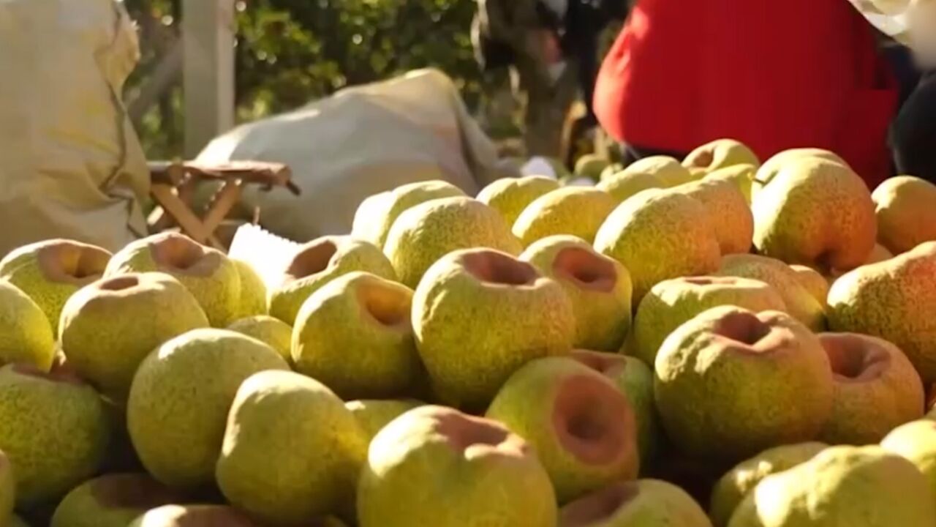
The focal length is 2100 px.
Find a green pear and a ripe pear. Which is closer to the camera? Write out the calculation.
Green pear: at (455, 476), depth: about 95.0 cm
Ripe pear: at (742, 383), depth: about 104.5 cm
Depths: 95.0 < 104.5
Answer: green pear
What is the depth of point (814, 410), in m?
1.060
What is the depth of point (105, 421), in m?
1.098
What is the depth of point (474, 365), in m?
1.081
